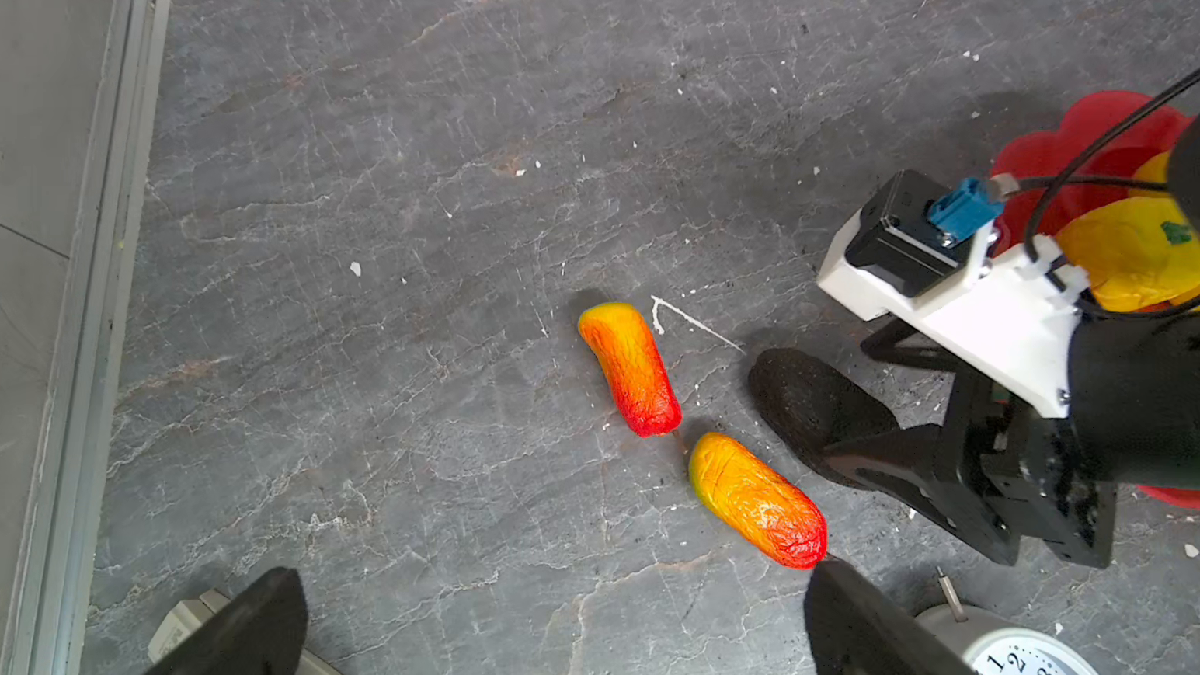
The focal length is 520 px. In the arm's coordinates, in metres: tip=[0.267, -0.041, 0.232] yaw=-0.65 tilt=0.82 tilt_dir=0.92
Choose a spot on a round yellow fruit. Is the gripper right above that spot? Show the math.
Round yellow fruit: pixel (1127, 256)
Where the gripper would land: (554, 544)
Error right in the picture ≈ 0.338 m
Error up in the picture ≈ 0.143 m
Picture right, in the arm's axes = (cos(yaw), sin(yaw)) = (cos(-0.65), sin(-0.65)) = (0.796, -0.605)
Picture up, in the arm's axes = (-sin(yaw), cos(yaw)) = (0.605, 0.796)
Move = error right × picture right + error up × picture up = 0.338 × (0.796, -0.605) + 0.143 × (0.605, 0.796) = (0.356, -0.091) m
New position = tip + move = (0.267, -0.041) + (0.356, -0.091) = (0.623, -0.132) m
Length of the move = √(0.356² + (-0.091)²) = 0.367 m
Lined up (within 0.02 m)? 0.367 ≥ 0.02, so no
